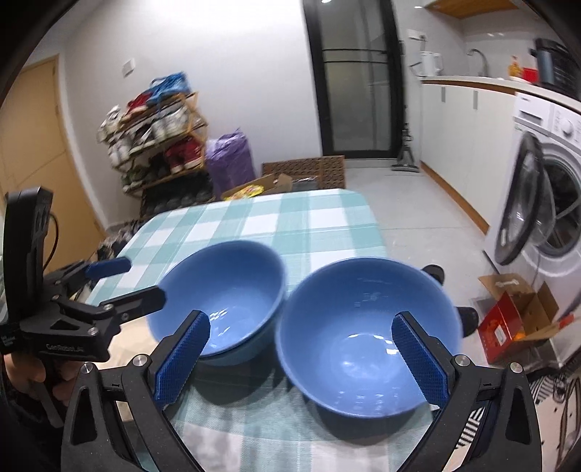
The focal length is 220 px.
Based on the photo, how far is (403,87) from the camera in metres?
1.353

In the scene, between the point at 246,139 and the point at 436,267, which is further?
the point at 246,139

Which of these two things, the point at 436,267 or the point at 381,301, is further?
the point at 436,267

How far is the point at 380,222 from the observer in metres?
1.219

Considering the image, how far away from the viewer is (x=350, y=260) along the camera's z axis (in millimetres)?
245

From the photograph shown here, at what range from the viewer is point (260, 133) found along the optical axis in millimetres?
1163

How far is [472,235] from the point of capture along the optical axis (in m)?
1.011

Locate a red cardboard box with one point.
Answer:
[516, 320]

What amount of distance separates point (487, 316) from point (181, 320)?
0.886 meters

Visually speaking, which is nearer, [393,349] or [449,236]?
[393,349]

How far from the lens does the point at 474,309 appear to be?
66.6 centimetres

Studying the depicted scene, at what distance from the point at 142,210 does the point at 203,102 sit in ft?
2.722

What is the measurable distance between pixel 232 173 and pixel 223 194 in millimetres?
116

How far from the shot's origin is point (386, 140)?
5.696ft

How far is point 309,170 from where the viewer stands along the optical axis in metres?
1.247

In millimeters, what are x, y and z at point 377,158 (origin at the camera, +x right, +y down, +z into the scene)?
(702, -856, 1845)

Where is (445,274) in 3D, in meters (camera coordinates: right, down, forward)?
(0.656, 0.105, 0.854)

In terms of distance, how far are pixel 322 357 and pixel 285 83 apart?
4.204 ft
